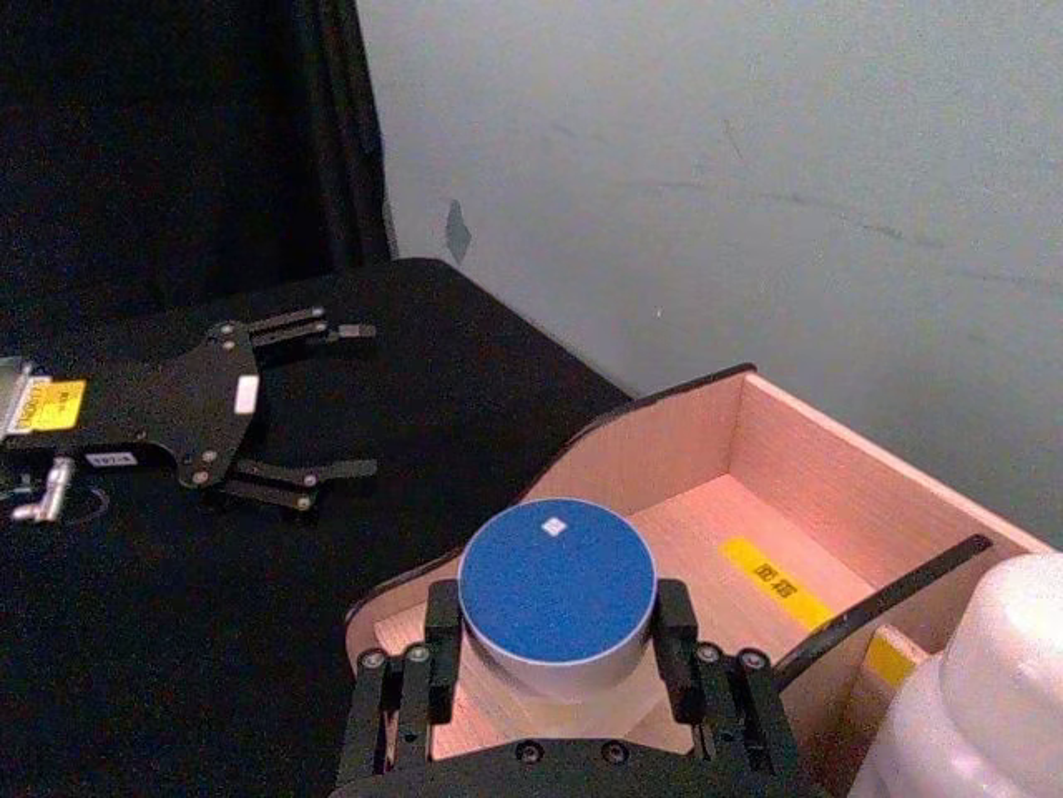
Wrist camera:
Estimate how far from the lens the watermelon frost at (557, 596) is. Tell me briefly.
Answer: Along the camera's viewing axis, the watermelon frost at (557, 596) is 150 millimetres out.
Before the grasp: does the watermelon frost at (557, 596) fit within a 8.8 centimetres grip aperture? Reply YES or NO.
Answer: YES
